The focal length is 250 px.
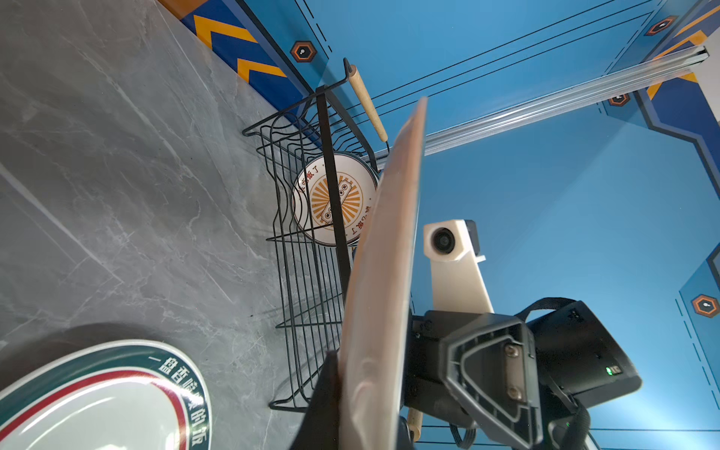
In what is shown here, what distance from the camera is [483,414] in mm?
126

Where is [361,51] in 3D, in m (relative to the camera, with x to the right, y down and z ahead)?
(0.019, -0.297, 0.472)

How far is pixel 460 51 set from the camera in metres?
0.508

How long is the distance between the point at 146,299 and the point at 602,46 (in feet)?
3.011

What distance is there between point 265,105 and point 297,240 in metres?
0.258

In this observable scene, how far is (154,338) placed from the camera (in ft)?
0.783

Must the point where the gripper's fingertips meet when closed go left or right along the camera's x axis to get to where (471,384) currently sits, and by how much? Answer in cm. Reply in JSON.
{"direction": "right", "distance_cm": 6.0}

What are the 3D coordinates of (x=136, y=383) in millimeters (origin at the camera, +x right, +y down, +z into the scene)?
(-181, 128, 212)

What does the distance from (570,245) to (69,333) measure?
913 mm

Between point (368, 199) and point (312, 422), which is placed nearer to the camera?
point (312, 422)

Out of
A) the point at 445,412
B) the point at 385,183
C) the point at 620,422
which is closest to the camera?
the point at 385,183

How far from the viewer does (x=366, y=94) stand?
0.418m

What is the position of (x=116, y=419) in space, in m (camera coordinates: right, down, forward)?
(-0.185, 0.147, 0.199)

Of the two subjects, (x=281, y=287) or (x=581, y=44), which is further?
(x=581, y=44)

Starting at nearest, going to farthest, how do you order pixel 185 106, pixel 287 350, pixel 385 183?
pixel 385 183, pixel 185 106, pixel 287 350

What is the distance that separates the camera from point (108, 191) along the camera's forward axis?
0.745 ft

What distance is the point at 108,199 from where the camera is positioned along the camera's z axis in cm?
22.7

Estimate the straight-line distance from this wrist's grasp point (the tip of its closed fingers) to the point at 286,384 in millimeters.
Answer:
366

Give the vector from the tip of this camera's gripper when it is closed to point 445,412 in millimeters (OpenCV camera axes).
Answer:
(66, 72, 79)

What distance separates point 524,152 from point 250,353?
0.821 m

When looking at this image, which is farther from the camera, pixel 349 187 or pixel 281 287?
pixel 349 187

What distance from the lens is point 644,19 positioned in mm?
505

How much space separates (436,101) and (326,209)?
0.399 meters

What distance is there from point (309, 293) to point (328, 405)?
0.458 m

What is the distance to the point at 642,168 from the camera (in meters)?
0.628

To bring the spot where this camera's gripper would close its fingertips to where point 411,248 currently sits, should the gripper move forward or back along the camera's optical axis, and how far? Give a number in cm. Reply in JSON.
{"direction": "back", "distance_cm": 2.4}

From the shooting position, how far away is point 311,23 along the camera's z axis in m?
0.406
